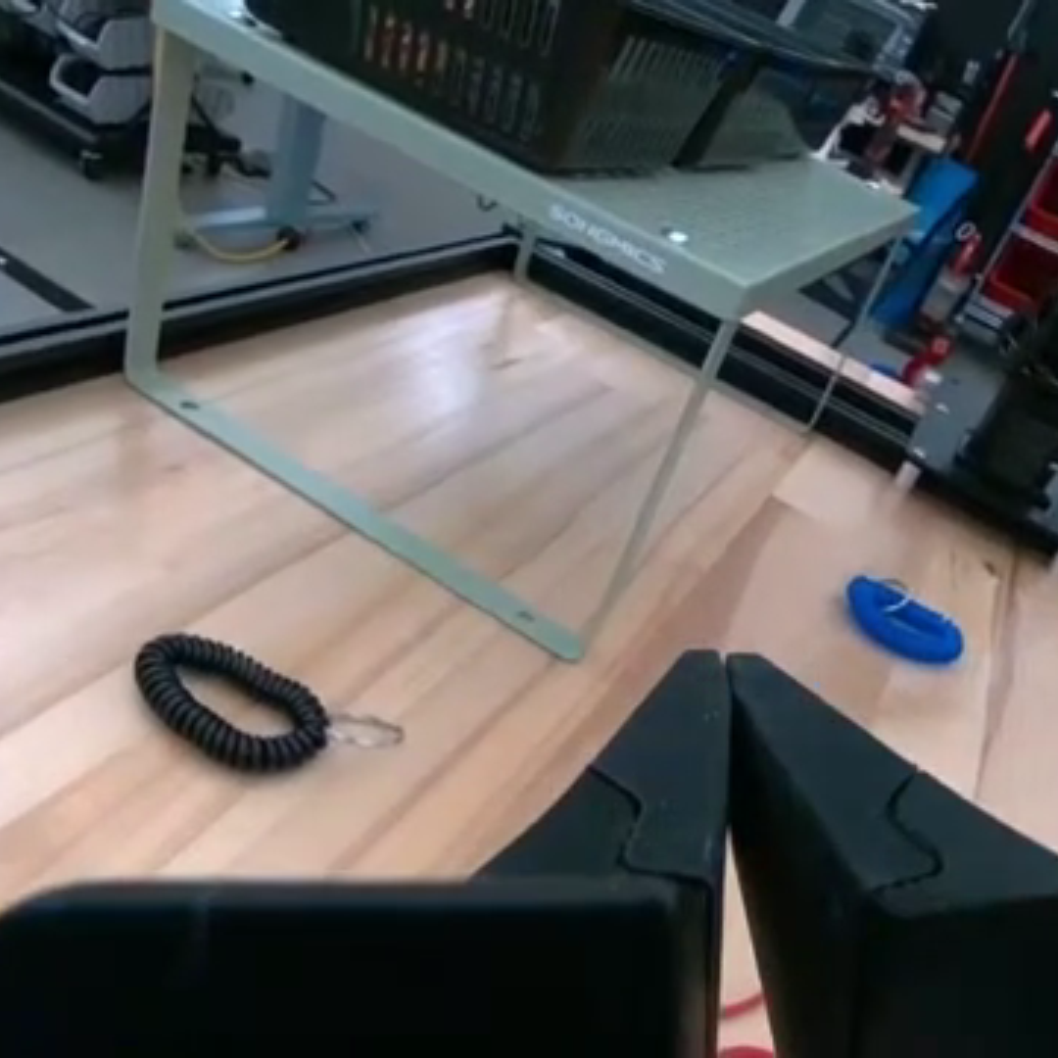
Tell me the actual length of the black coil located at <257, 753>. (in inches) Somewhere around 2.3 in.
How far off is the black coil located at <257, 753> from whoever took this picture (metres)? Approximately 0.262 m.
